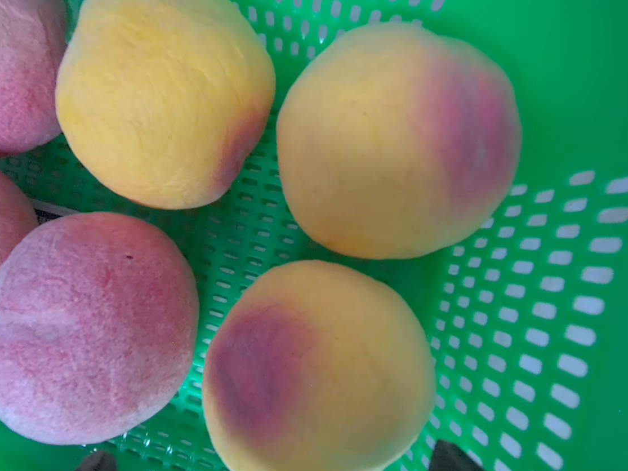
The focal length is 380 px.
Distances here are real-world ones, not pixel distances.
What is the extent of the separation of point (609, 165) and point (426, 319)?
0.083 metres

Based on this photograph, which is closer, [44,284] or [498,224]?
[44,284]

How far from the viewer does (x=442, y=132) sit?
0.367 ft

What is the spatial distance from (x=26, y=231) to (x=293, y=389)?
0.422ft

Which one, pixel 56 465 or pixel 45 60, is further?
pixel 56 465

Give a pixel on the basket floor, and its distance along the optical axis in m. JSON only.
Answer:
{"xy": [505, 290], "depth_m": 0.130}

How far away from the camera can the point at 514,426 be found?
117 millimetres

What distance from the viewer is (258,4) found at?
14.9cm

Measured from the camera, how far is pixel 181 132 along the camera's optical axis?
0.123 m

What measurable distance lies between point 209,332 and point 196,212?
0.055 metres

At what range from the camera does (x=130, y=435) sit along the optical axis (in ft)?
0.565

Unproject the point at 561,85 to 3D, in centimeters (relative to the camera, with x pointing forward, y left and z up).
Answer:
(11.5, -6.8, 3.8)

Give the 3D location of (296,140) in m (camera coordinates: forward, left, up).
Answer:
(0.116, 0.006, 0.027)

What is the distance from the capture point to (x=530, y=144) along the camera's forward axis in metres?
0.126

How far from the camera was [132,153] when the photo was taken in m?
0.122

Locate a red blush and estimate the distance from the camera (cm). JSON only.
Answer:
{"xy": [254, 372], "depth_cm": 10.8}

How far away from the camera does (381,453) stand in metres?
0.109

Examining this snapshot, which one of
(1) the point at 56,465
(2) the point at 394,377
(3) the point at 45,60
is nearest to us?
(2) the point at 394,377

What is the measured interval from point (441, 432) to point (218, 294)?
4.22 inches
